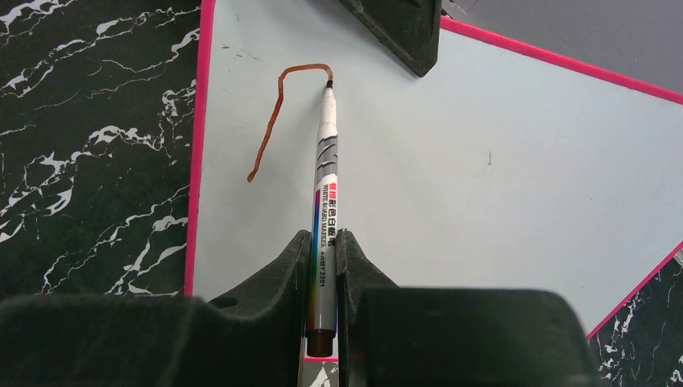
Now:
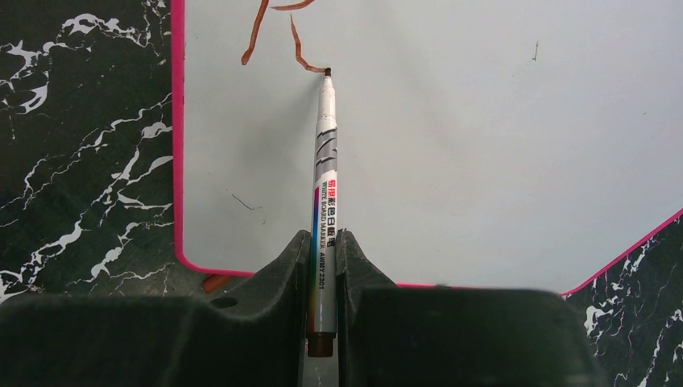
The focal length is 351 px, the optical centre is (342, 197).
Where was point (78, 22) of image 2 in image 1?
[103, 134]
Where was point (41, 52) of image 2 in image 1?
[69, 161]
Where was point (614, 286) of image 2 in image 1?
[608, 349]
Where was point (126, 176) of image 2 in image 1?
[137, 268]
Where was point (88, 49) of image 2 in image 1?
[110, 155]
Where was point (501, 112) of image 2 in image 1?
[469, 205]
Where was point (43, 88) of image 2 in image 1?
[68, 191]
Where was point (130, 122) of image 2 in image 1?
[143, 218]
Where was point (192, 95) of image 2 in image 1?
[206, 207]
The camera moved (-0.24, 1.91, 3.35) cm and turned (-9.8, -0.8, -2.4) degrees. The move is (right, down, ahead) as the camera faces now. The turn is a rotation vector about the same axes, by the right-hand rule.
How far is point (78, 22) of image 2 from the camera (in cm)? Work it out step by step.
Match in image 1: (103, 134)
Lens distortion: small
Without the rotation = (103, 134) rotated by (9.8, 0.8, 2.4) degrees = (103, 60)
Shift in y = 60 − 22 = 38 px
Pixels from centre = 60 − 197 = -137 px
Depth = (focal length × move down − pixels from centre × move ahead) / shift = (351 × 1.91 − (-137) × 3.35) / 38 = (670.41 − (-458.95)) / 38 = 1129.36 / 38 = 29.7 cm
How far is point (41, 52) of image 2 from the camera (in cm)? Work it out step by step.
Match in image 1: (69, 161)
Lens distortion: small
Without the rotation = (69, 161) rotated by (9.8, 0.8, 2.4) degrees = (70, 88)
Shift in y = 88 − 52 = 36 px
Pixels from centre = 88 − 197 = -109 px
Depth = (focal length × move down − pixels from centre × move ahead) / shift = (351 × 1.91 − (-109) × 3.35) / 36 = (670.41 − (-365.15)) / 36 = 1035.56 / 36 = 28.8 cm
